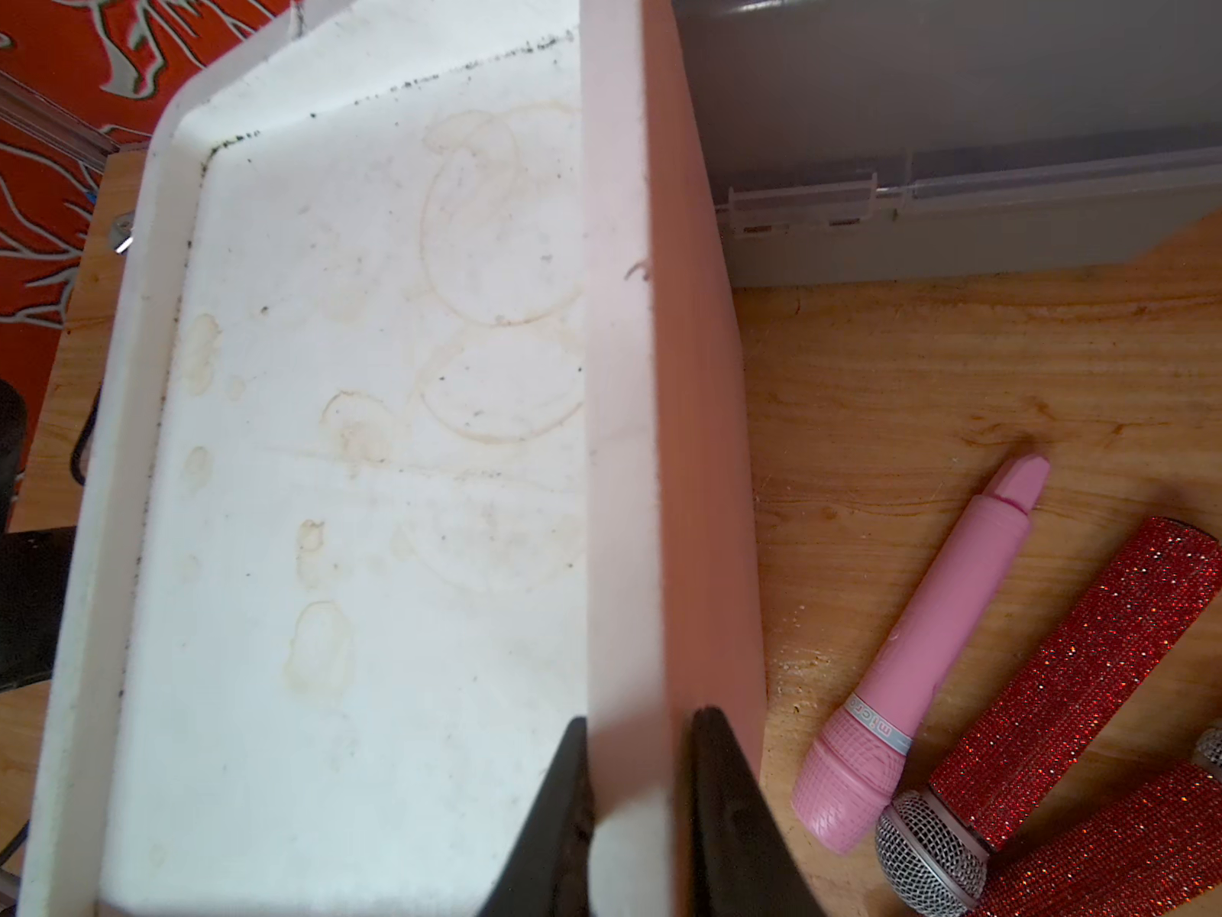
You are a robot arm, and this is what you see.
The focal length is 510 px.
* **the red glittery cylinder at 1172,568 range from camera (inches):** 10.2
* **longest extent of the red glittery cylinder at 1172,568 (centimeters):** 18.2
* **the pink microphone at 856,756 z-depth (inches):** 11.0
